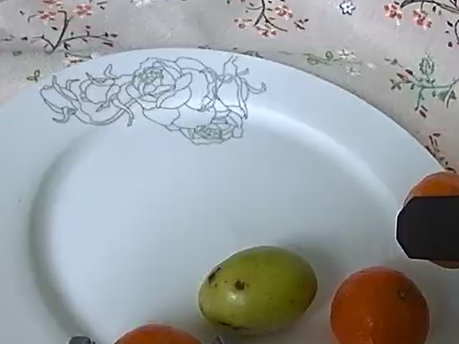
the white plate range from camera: 0.23 meters
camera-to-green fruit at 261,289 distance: 0.18 meters
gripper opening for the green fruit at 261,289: 0.04 meters
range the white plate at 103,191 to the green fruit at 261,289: 0.08 meters
